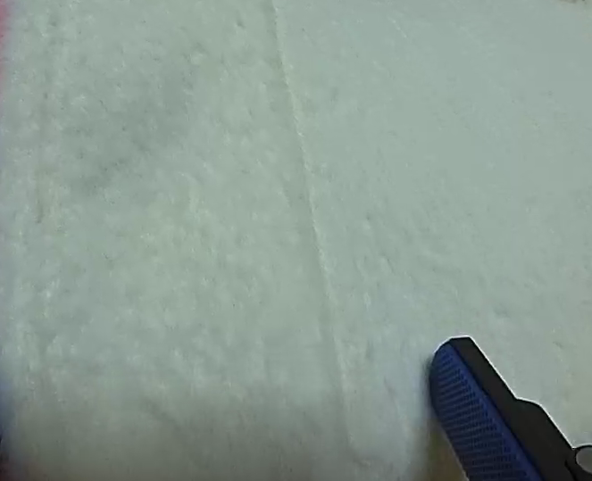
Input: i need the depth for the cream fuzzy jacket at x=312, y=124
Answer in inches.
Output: Somewhere near 5.1 in.
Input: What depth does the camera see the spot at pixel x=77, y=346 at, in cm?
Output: About 9.6 cm from the camera.
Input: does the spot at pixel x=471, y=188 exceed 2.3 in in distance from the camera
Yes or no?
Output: Yes
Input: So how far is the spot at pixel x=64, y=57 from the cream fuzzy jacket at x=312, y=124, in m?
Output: I get 0.060 m.
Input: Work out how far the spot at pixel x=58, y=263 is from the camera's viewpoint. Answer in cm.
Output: About 9.9 cm from the camera.
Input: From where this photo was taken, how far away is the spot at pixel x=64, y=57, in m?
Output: Somewhere near 0.111 m.
